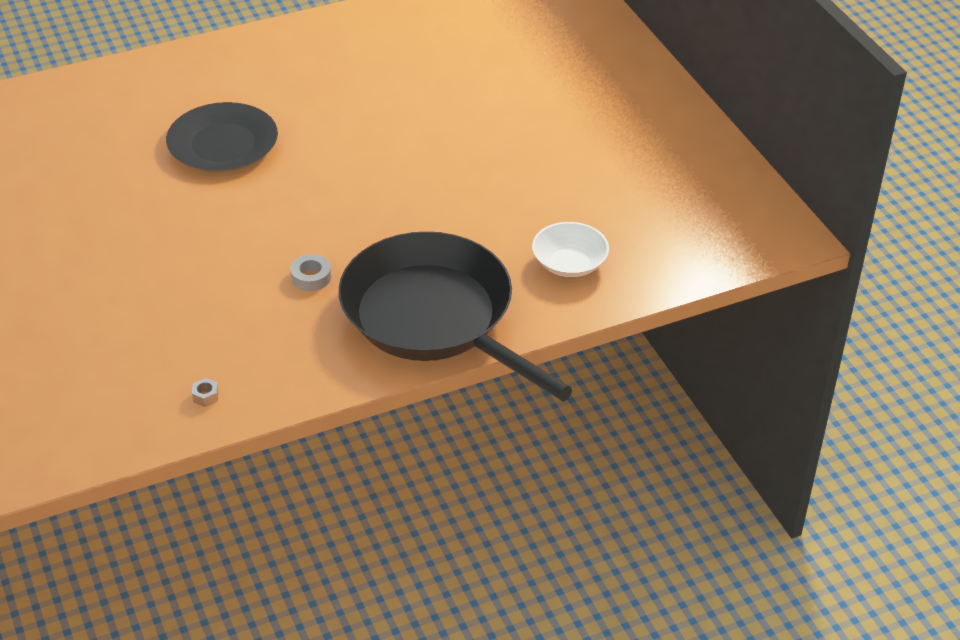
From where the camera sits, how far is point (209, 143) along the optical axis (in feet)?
8.491

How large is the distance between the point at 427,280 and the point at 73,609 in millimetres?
888

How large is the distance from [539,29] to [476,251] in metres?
0.619

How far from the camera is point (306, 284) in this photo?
234.6 centimetres

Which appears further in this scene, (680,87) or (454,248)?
(680,87)

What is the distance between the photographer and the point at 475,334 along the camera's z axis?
228.9 centimetres

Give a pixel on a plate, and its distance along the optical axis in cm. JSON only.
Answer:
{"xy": [221, 136], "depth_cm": 260.1}

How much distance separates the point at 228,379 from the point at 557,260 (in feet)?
1.666

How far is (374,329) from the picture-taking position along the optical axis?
2.294 meters

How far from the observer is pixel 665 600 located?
9.096 feet

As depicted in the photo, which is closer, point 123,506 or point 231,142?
point 231,142

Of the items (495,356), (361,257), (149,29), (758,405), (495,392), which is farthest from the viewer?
(149,29)

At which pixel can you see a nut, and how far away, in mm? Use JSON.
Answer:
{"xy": [204, 387], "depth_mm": 2208}

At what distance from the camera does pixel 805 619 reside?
2.747m

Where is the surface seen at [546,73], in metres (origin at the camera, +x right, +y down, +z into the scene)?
(0.109, -0.405, 2.735)

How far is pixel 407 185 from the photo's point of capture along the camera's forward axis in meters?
2.525

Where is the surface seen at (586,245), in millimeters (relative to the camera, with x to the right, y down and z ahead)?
(155, -108, 2414)

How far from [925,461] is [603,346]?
634 mm

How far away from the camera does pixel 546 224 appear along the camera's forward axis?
2463 mm
